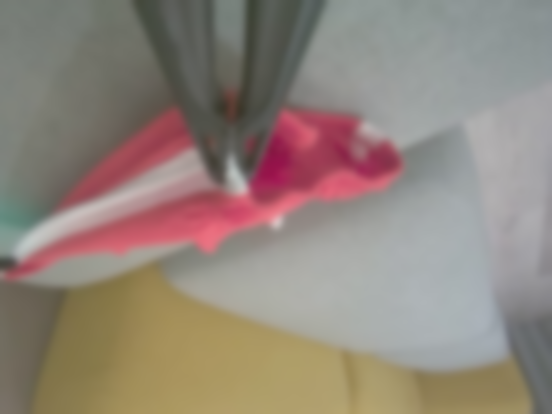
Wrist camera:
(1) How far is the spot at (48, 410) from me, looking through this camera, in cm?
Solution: 52.8
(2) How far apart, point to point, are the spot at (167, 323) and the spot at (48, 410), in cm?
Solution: 28.2
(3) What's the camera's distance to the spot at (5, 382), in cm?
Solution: 57.6
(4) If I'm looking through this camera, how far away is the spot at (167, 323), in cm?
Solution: 63.1
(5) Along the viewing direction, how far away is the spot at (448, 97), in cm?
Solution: 21.4
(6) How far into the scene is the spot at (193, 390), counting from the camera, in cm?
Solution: 63.8
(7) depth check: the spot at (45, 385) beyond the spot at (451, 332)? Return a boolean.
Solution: False
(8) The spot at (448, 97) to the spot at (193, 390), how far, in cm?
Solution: 70.6
